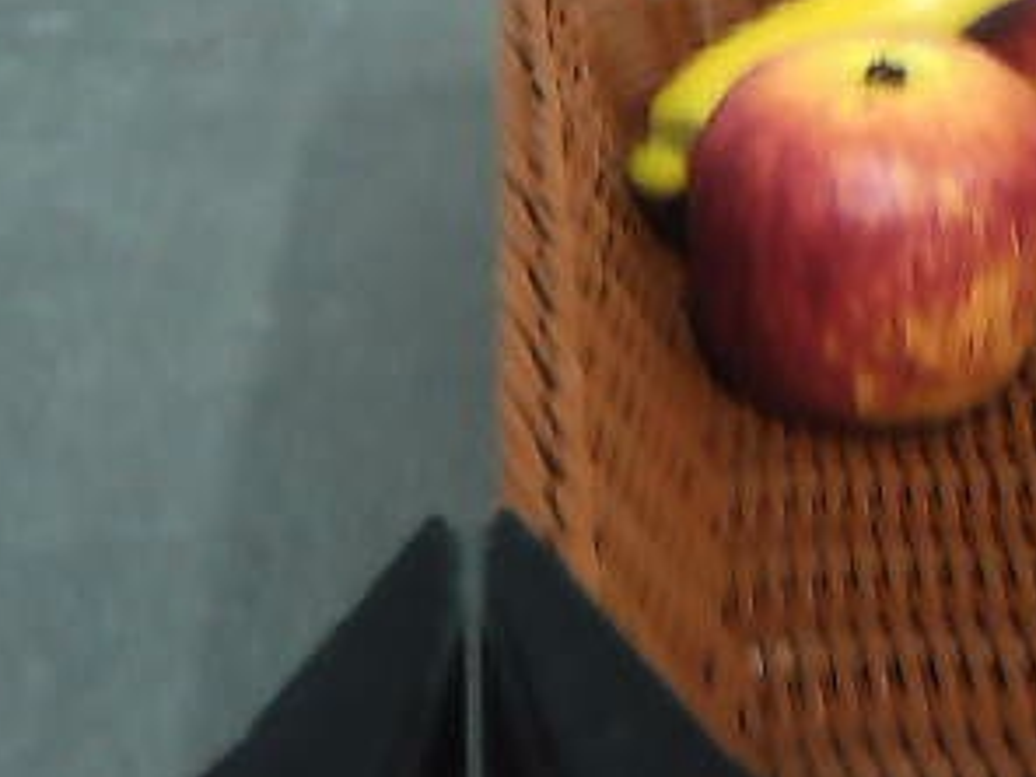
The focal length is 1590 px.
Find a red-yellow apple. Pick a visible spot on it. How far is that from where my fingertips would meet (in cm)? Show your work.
Where the fingertips would meet: pixel (487, 562), depth ≈ 12.3 cm
Red-yellow apple: pixel (880, 194), depth ≈ 27.4 cm
Forward = object depth - fingertip depth = 27.4 - 12.3 = 15.1 cm
Right of the fingertips ≈ 6.9 cm
Down from the fingertips ≈ -2.7 cm
Straight-line distance = √(forward² + right² + down²) = √(15.1² + 6.9² + (-2.7)²) = 16.8 cm
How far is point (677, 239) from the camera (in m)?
0.337
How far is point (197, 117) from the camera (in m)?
0.467
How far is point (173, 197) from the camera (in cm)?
42.7
